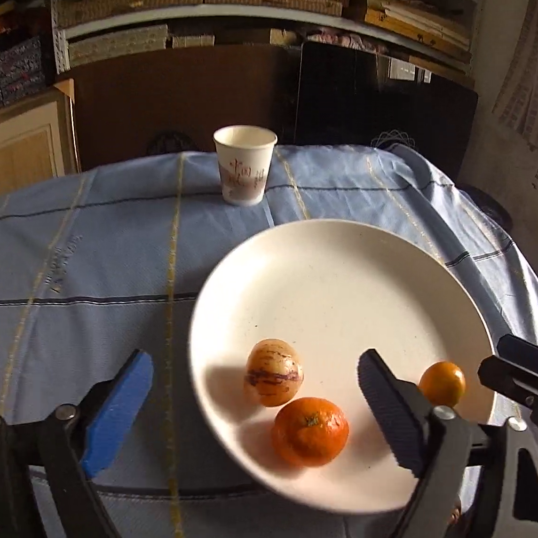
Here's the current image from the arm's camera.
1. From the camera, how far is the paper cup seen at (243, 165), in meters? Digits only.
0.303
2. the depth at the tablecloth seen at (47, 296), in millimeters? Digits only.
238
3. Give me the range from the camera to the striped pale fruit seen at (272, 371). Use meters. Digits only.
0.161
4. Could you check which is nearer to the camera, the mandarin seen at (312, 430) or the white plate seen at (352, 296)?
mandarin
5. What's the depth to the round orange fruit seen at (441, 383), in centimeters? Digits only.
16.5
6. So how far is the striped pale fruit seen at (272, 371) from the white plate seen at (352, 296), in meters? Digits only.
0.131
